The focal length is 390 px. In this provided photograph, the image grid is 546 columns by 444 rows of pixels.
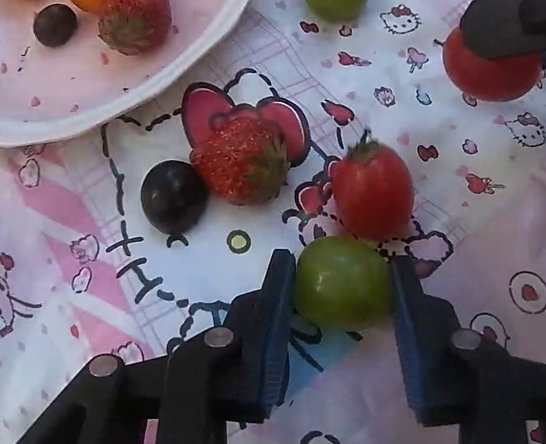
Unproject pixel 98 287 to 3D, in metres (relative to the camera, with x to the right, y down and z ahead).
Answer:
(-0.068, 0.027, 0.139)

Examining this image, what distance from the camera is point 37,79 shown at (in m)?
0.168

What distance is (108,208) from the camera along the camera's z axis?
6.03 inches

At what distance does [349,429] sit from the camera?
11.6 cm

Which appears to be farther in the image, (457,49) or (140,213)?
(140,213)

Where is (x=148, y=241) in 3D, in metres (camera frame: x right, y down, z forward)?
(-0.048, 0.009, 0.145)

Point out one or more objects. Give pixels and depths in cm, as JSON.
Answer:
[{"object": "strawberry", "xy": [241, 160], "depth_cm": 12.6}, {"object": "red fruit", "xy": [373, 192], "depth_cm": 11.7}, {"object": "dark grape", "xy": [173, 196], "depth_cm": 13.9}, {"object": "green round fruit", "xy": [342, 286], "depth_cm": 11.0}, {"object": "white plate", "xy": [238, 9], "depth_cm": 14.7}]

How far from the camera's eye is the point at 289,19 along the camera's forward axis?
0.165 m

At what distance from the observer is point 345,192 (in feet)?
0.399

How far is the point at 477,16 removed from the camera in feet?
0.281

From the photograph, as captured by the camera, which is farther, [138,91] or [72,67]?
[72,67]

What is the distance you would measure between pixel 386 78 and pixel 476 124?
0.147ft

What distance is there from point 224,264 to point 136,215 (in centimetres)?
4.4

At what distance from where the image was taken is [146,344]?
124 mm

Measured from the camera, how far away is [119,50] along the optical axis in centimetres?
15.8

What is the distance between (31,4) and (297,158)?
0.641ft

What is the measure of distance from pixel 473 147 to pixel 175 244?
0.407 feet
